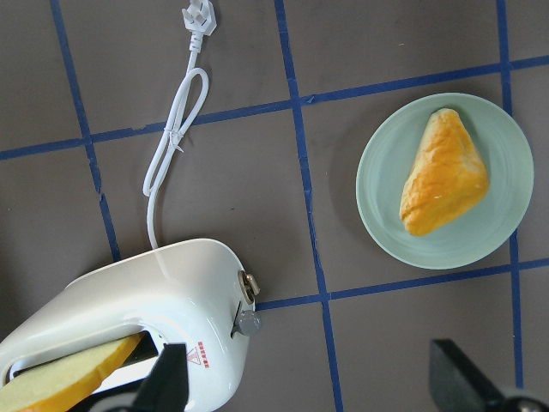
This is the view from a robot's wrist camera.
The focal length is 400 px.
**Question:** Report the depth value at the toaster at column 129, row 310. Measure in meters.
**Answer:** Approx. 0.334 meters

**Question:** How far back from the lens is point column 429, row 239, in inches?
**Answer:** Approx. 18.9 inches

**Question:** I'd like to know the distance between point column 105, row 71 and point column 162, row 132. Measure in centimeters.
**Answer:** Approx. 9.2 centimeters

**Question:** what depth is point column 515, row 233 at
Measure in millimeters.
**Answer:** Approx. 485 millimeters

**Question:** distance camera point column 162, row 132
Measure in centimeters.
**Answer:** Approx. 46.3 centimeters

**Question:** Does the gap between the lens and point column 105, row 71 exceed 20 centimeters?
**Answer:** Yes

